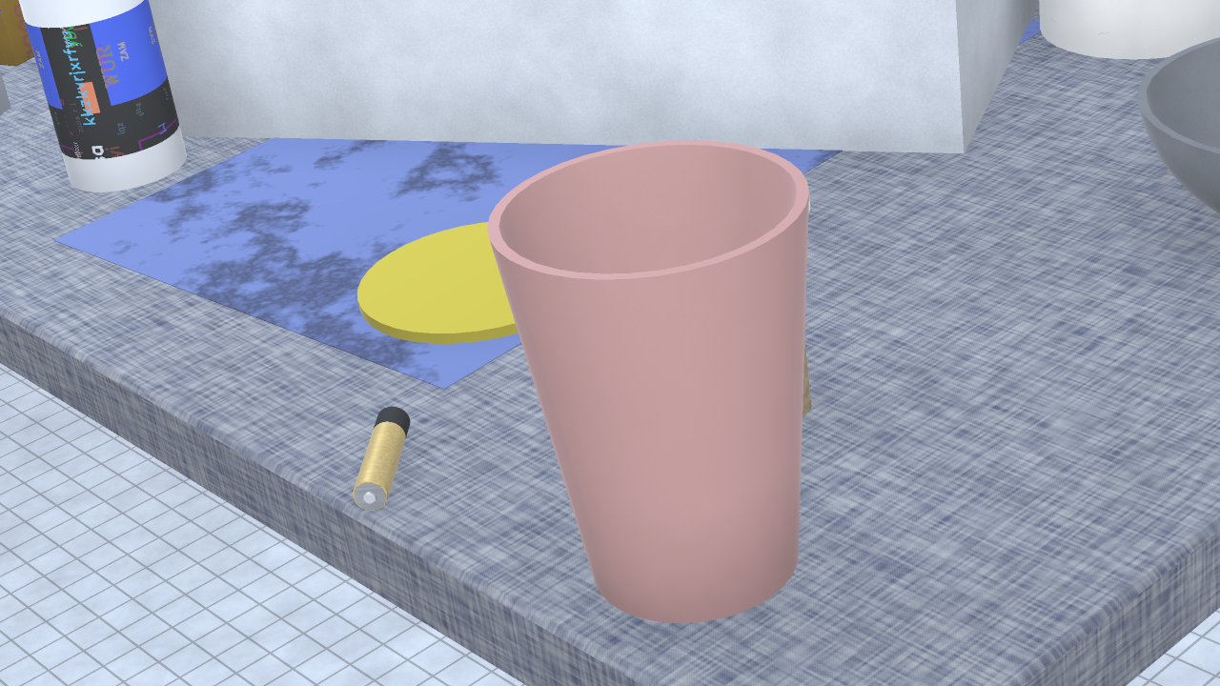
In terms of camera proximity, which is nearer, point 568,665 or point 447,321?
point 568,665

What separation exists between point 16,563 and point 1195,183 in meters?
1.72

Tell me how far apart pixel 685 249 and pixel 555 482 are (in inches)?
3.67

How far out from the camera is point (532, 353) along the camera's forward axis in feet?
1.65

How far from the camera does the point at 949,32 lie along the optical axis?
74.6 centimetres

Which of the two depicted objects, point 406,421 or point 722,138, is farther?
point 722,138

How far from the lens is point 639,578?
0.52 m

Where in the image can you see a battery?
[381, 458]

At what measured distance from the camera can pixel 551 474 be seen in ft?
1.98

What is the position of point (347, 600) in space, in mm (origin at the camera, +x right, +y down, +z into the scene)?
(-260, 255, 1998)

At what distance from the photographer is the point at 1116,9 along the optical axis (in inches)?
32.26

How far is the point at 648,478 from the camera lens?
502 mm

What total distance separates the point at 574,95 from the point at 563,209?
289mm

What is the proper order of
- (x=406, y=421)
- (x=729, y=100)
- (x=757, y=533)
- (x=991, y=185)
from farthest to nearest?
(x=729, y=100), (x=991, y=185), (x=406, y=421), (x=757, y=533)

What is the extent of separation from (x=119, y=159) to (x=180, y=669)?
1.18m

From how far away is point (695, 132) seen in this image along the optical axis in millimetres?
804

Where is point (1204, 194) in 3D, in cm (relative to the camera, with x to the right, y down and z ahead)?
(19.4, -4.8, 66.1)

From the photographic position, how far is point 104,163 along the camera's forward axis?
33.16 inches
